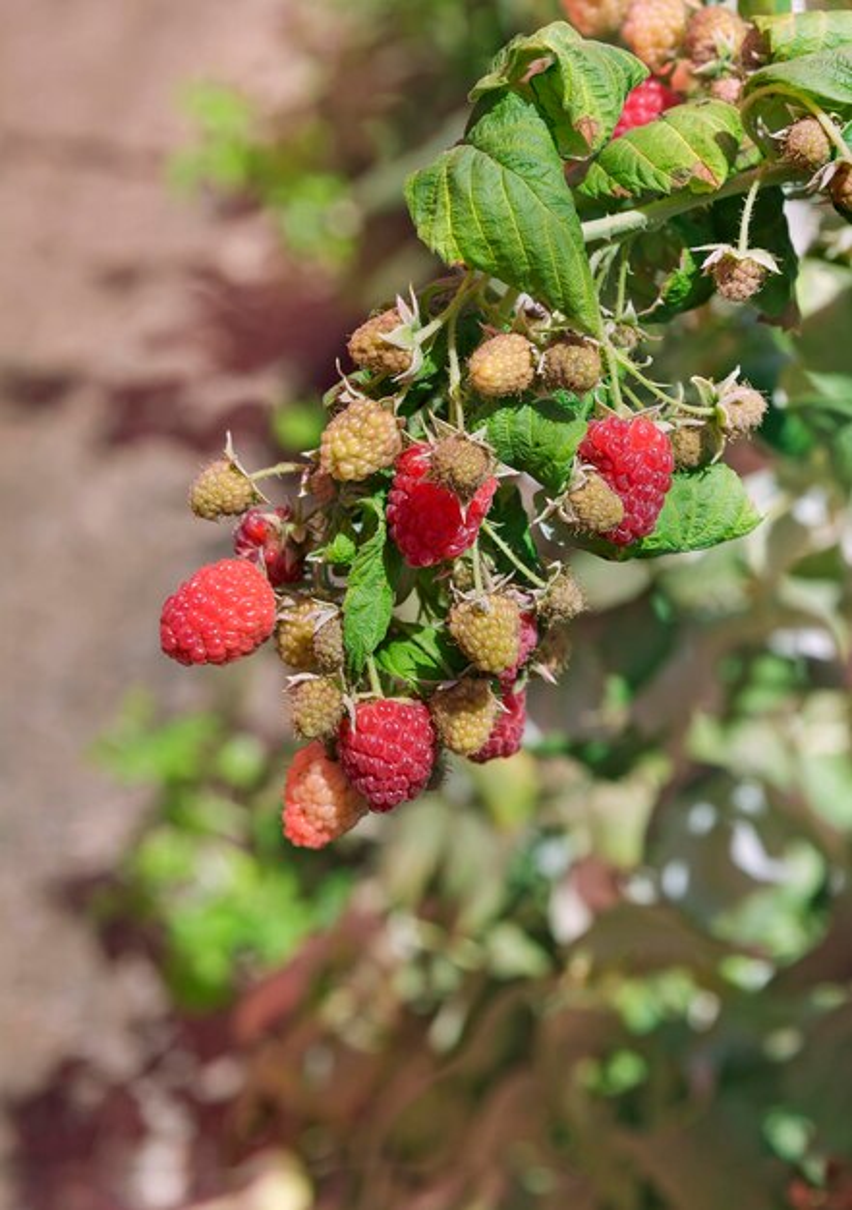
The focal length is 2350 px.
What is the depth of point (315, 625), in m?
0.45
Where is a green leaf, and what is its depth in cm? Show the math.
Location: (509, 209)
Opposite edges: (466, 136), (592, 333)
Size in pixels = sqrt((592 - 466)^2 + (333 - 136)^2) = 234 px
Physical size: about 4.2 cm
Distance from the camera = focal length * physical size / size in pixels = 2350 * 4.2 / 234 = 42.2 cm
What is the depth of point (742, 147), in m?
0.45
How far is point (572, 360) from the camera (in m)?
0.42
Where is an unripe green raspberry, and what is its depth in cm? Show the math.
Location: (360, 441)
Opposite edges: (327, 472), (391, 412)
Size in pixels = sqrt((391 - 327)^2 + (472 - 412)^2) = 88 px
Physical size: about 1.6 cm
Distance from the camera = focal length * physical size / size in pixels = 2350 * 1.6 / 88 = 42.7 cm
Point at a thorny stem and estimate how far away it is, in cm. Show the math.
Location: (677, 205)
Opposite edges: (584, 236), (793, 171)
Size in pixels = sqrt((793 - 584)^2 + (236 - 171)^2) = 219 px
Physical size: about 4.2 cm
Distance from the camera = focal length * physical size / size in pixels = 2350 * 4.2 / 219 = 45.1 cm
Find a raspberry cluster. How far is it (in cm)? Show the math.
Location: (462, 499)
Opposite edges: (283, 818), (740, 24)
Size in pixels = sqrt((740 - 283)^2 + (818 - 24)^2) = 916 px
Physical size: about 17.3 cm
Distance from the camera = focal length * physical size / size in pixels = 2350 * 17.3 / 916 = 44.4 cm
